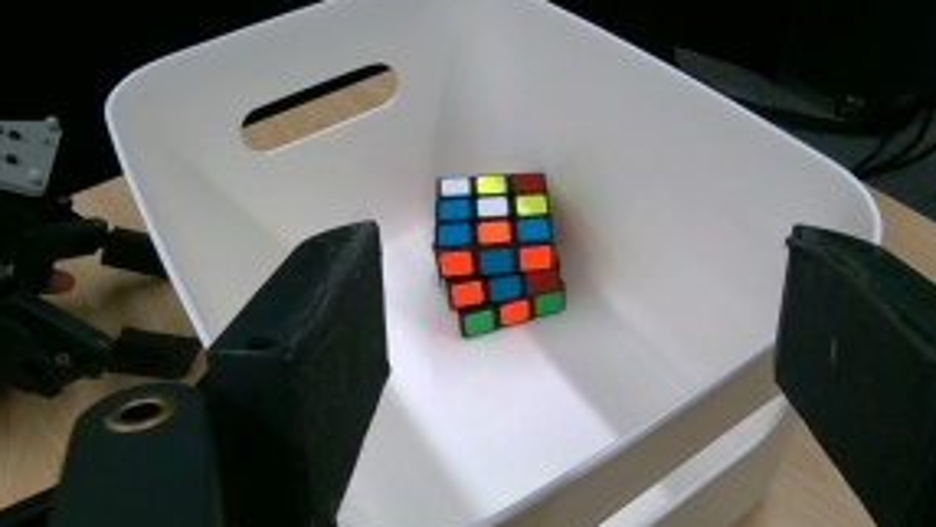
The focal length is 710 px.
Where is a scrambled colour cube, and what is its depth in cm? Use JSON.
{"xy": [495, 227], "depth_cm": 33.8}
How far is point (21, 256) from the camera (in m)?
0.344
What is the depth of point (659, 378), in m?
0.340
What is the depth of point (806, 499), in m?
0.295
